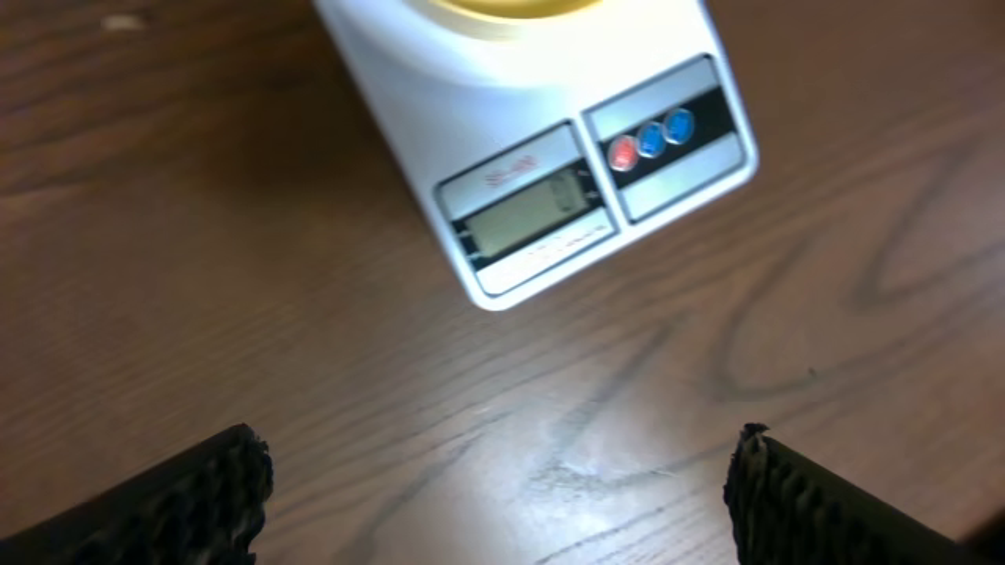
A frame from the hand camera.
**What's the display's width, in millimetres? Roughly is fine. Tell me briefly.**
Something like 19 millimetres.

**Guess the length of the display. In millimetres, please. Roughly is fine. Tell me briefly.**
Somewhere around 52 millimetres.

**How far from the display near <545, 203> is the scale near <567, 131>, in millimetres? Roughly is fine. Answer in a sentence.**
That's roughly 32 millimetres.

